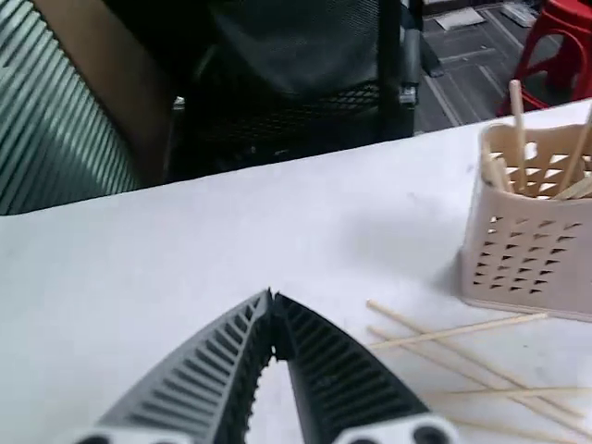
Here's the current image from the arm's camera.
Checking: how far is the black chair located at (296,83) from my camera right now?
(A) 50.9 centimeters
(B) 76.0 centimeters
(B)
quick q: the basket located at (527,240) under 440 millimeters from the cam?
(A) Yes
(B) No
(A)
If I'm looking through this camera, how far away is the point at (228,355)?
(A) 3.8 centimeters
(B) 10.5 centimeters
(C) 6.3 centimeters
(B)
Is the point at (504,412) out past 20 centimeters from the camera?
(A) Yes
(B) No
(A)
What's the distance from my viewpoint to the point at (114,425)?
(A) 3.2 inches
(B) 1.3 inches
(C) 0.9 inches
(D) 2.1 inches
(A)
